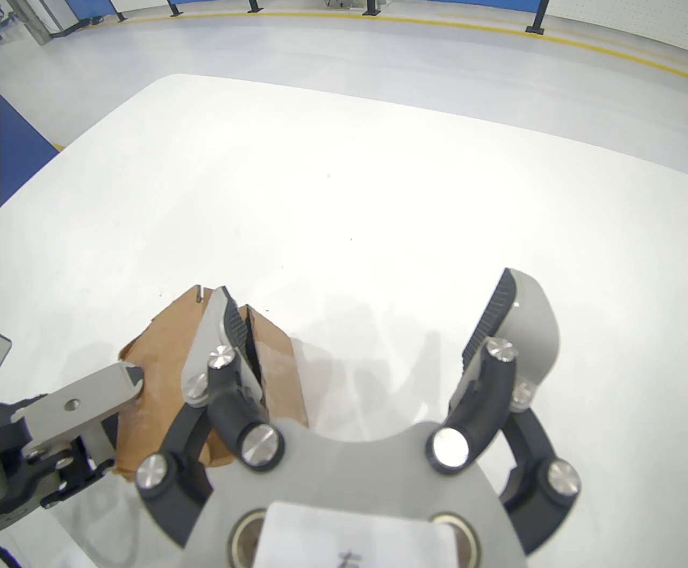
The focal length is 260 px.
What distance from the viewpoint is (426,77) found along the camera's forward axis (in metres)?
1.721

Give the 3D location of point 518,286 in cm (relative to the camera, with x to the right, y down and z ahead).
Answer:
(5.5, 0.6, 8.6)

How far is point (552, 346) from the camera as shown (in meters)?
0.077

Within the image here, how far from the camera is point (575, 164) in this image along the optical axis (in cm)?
31.3

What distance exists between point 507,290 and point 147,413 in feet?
0.565

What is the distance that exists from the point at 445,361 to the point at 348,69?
2.280 metres

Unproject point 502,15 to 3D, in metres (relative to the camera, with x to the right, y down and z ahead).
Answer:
(1.258, -2.192, 2.099)

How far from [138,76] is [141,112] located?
2813 mm

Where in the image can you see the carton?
(156, 366)

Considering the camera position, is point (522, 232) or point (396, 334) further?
point (522, 232)

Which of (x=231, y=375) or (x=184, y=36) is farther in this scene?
(x=184, y=36)

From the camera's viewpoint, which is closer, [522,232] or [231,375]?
[231,375]

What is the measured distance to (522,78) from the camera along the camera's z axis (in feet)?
5.388

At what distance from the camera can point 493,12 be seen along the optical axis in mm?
2121

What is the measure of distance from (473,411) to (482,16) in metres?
3.291

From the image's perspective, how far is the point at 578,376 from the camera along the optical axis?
0.197 m

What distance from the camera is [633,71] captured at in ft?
5.422

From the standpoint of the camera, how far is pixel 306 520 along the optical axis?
4.5cm
